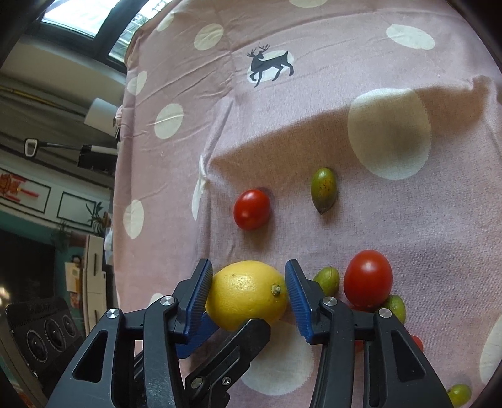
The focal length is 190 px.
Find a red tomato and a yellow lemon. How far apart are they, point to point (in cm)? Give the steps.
Red tomato: pixel (251, 209), depth ≈ 14.7 cm
Yellow lemon: pixel (247, 293), depth ≈ 10.8 cm
Gap across the image ≈ 5.1 cm
Depth gap = 14.7 - 10.8 = 3.9 cm
Straight-line distance = √(gap across the image² + depth gap²) = √(5.1² + 3.9²) = 6.4 cm
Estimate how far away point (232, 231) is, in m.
0.16
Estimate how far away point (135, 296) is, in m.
0.27
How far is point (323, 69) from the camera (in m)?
0.14
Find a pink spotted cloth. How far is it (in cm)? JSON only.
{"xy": [313, 126], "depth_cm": 12.1}
